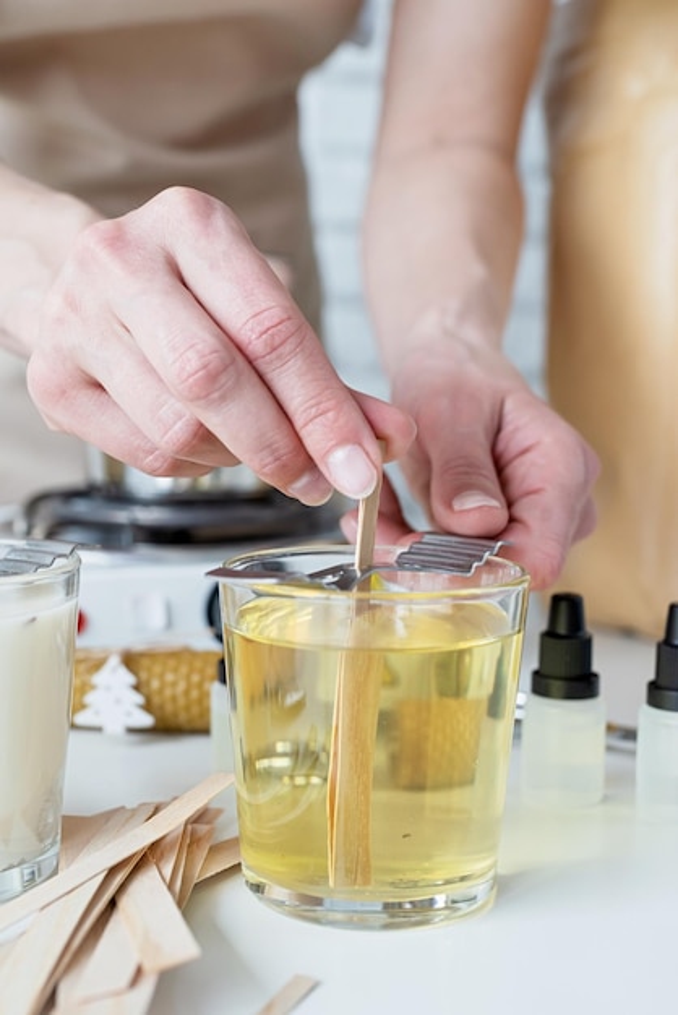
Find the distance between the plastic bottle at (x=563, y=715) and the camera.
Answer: Roughly 59.0 centimeters from the viewpoint.
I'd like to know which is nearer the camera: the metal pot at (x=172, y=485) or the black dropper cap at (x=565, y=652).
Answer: I'd say the black dropper cap.
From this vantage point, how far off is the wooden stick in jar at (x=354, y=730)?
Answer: Its depth is about 49.3 centimeters.
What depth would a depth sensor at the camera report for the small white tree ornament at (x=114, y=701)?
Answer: 63.2 centimeters from the camera.
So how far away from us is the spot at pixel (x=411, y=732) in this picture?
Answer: The depth is 49.2 centimeters.
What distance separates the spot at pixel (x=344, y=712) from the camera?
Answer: Maybe 49.2 centimeters.
